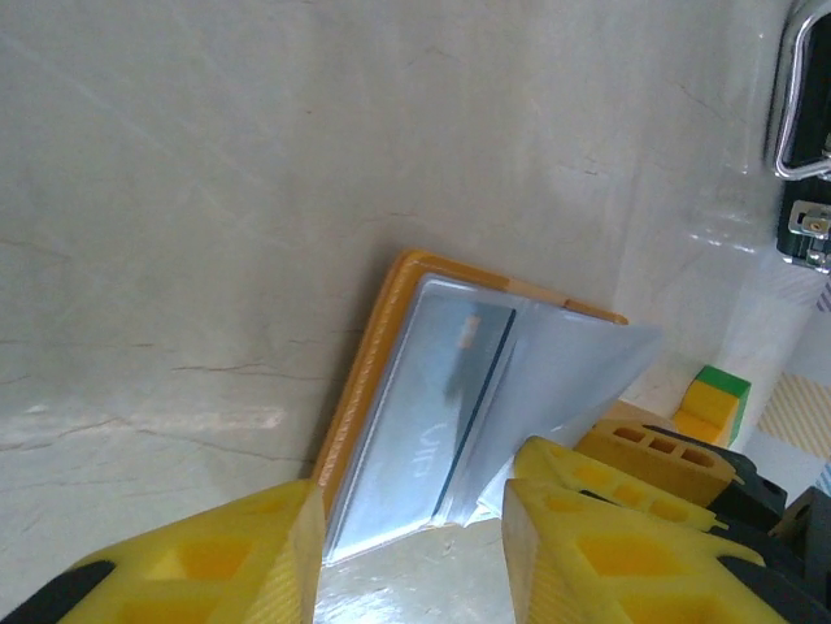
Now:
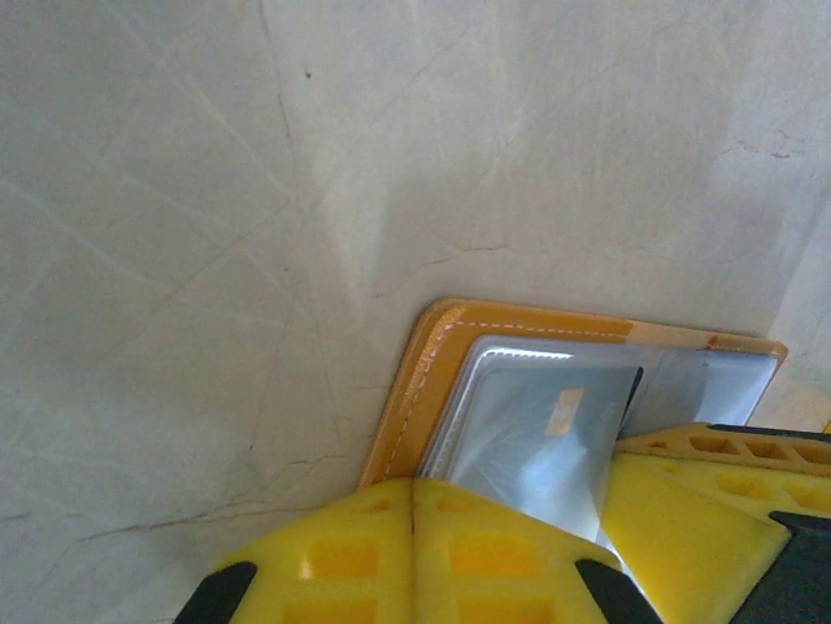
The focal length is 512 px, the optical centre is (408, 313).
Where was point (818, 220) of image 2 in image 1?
[632, 220]
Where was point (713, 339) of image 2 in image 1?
[567, 302]
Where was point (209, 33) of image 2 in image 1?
[265, 91]
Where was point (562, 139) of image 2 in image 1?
[443, 153]
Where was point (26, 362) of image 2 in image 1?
[165, 250]
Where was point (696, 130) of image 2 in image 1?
[528, 152]
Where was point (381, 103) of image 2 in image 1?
[343, 128]
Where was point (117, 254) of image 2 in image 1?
[214, 196]
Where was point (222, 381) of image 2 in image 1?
[256, 278]
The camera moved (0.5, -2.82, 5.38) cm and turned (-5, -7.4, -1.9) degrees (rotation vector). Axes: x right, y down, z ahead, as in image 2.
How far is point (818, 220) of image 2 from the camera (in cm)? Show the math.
In image 1: (632, 220)
Lens distortion: small
Without the rotation = (632, 220) rotated by (5, 7.4, 1.9) degrees = (726, 174)
Shift in x = 726 - 818 = -92 px
Pixels from centre = 726 - 408 = 318 px
Depth = (focal length * move right - pixels from centre * move ahead) / shift = (512 * 0.5 - 318 * 5.38) / (-92) = (256 - 1710.84) / (-92) = -1454.84 / (-92) = 15.8 cm
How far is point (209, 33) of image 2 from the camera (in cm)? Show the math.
In image 1: (265, 91)
Lens distortion: small
Without the rotation = (265, 91) rotated by (5, 7.4, 1.9) degrees = (338, 39)
Shift in x = 338 - 209 = 129 px
Pixels from centre = 338 - 408 = -70 px
Depth = (focal length * move right - pixels from centre * move ahead) / shift = (512 * 0.5 - (-70) * 5.38) / 129 = (256 - (-376.6)) / 129 = 632.6 / 129 = 4.9 cm
